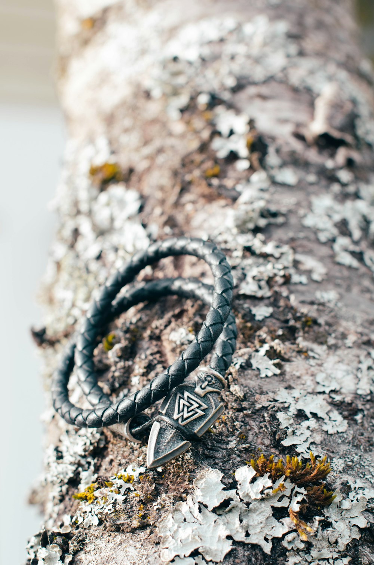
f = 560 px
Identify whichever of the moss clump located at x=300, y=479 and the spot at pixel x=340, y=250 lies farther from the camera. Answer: the spot at pixel x=340, y=250
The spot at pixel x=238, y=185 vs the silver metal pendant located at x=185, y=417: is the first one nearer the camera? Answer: nope
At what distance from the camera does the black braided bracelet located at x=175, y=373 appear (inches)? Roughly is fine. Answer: 6in
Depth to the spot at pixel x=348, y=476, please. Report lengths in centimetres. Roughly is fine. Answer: 16cm
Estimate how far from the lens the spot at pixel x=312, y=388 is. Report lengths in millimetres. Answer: 178mm
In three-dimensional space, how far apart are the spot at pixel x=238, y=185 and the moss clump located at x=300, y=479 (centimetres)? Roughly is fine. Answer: 12cm
